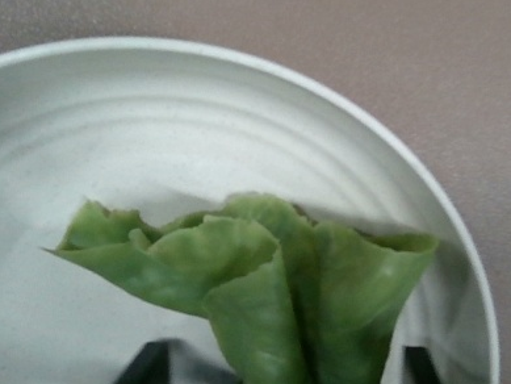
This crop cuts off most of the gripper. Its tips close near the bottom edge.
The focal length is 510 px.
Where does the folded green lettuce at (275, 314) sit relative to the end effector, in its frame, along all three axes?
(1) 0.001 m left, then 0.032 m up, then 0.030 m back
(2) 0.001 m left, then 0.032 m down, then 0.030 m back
1
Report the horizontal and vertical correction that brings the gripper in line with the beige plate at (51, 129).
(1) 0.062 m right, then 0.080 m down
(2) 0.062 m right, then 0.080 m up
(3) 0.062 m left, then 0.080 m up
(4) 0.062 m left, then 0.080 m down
3
